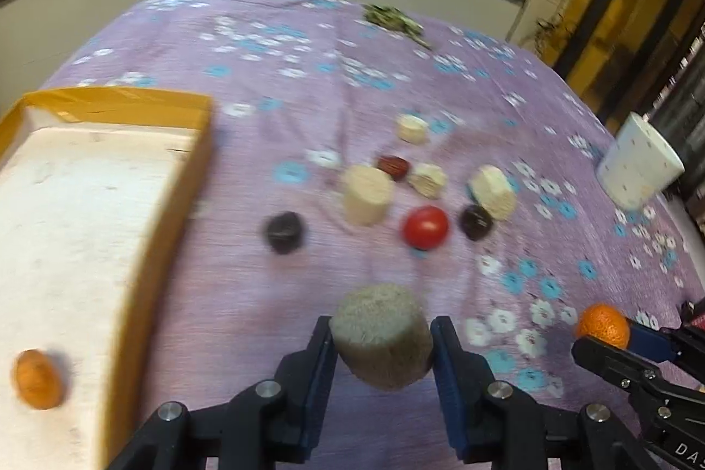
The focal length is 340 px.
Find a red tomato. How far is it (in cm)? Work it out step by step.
Position in the image: (425, 230)
Edges: (418, 248), (434, 205)
Size in pixels = √((434 − 418)² + (248 − 205)²) = 46 px
Real size ≈ 3.0 cm
Distance from the camera = focal length × real size ÷ size in pixels = 340 × 3.0 ÷ 46 = 22.2 cm
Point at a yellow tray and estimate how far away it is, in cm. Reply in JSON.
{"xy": [110, 226], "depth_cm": 16.7}
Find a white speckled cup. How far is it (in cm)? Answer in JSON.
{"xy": [639, 164], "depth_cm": 30.7}
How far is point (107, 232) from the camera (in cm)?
16.4
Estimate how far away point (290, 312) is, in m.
0.18
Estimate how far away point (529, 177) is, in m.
0.32
